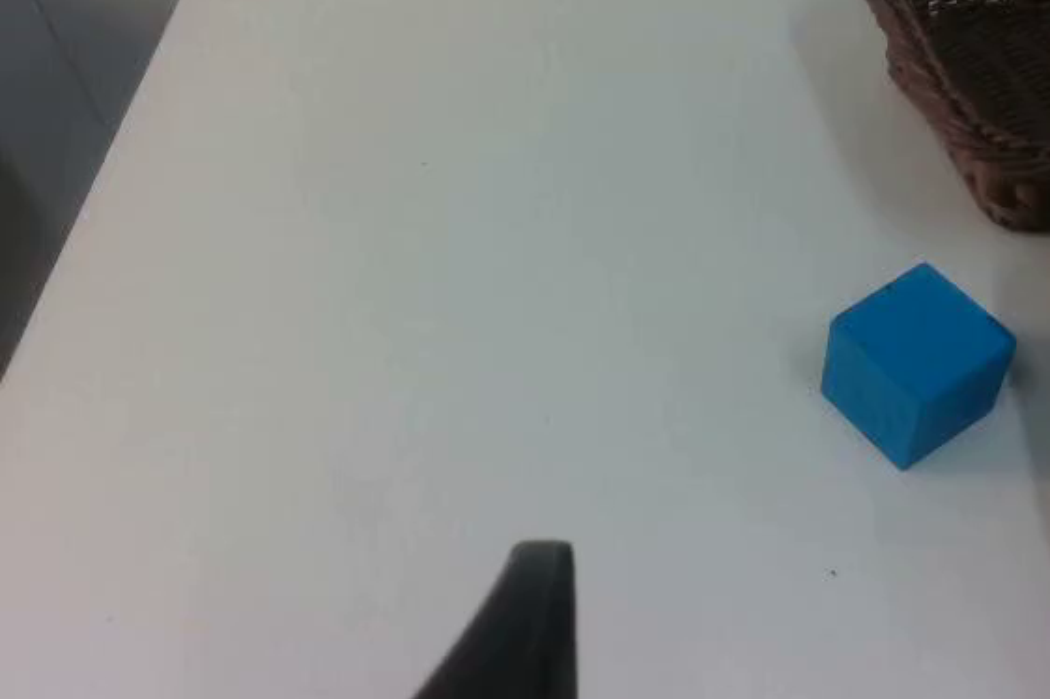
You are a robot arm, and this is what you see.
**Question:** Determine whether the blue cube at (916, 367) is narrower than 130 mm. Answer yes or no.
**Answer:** Yes.

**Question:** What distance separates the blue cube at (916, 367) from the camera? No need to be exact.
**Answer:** About 421 mm.

